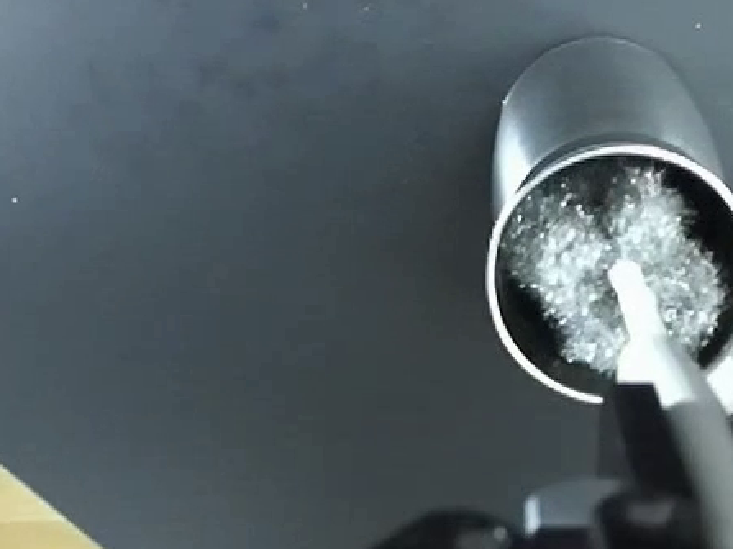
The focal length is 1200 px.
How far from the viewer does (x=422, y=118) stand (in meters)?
0.595

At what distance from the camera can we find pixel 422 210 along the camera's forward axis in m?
0.609

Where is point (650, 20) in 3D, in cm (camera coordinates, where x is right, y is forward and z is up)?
(13.4, 56.4, 12.0)

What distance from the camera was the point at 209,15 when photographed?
595 millimetres

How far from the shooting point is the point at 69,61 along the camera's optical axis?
613 millimetres

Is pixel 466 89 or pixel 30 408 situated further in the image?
pixel 30 408

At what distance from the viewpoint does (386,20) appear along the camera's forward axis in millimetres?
583

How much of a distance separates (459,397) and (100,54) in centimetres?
25.0

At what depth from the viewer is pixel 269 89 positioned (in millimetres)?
602

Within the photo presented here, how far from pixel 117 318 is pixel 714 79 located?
1.085 feet

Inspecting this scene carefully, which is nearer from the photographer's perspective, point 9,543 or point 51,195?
point 51,195

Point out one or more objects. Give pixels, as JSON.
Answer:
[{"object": "brush", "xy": [638, 302]}]

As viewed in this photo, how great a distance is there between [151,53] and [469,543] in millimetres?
518

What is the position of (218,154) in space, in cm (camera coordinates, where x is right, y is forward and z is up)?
(-7.2, 61.6, 5.9)

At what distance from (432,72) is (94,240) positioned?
19.7 centimetres

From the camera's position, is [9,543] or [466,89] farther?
[9,543]

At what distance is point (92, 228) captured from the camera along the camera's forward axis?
639 millimetres

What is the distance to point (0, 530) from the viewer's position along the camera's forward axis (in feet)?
5.306
